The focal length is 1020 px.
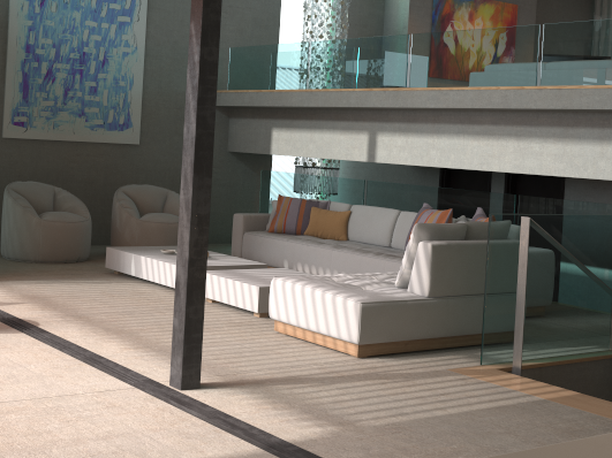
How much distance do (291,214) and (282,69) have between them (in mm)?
2237

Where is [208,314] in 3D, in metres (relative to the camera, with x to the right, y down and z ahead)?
(-0.76, 0.66, 7.91)

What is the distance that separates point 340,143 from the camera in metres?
11.3

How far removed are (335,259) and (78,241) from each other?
2778mm

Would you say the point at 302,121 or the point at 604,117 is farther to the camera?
the point at 302,121

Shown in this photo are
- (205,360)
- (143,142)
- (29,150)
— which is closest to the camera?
(205,360)

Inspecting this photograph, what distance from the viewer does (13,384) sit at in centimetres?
550

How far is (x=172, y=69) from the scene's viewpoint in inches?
493

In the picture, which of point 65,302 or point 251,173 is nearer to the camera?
point 65,302

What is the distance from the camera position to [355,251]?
934 cm

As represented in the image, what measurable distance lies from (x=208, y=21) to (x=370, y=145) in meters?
5.67

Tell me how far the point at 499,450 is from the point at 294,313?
2502 mm

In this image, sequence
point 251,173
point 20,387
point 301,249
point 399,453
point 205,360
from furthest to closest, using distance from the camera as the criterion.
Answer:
point 251,173 → point 301,249 → point 205,360 → point 20,387 → point 399,453

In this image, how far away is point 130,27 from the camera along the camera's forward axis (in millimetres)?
12077

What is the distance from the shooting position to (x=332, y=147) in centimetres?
1144

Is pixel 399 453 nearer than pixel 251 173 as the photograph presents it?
Yes

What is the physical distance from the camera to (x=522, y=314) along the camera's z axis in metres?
6.53

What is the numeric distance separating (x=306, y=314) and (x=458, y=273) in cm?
108

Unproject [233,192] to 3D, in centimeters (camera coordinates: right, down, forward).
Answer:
(-95, -48, 1326)

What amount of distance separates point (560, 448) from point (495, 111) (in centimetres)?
809

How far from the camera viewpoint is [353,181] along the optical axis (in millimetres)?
11943

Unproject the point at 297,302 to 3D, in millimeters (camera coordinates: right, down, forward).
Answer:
(-57, 497, 7044)

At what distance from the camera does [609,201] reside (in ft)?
34.5
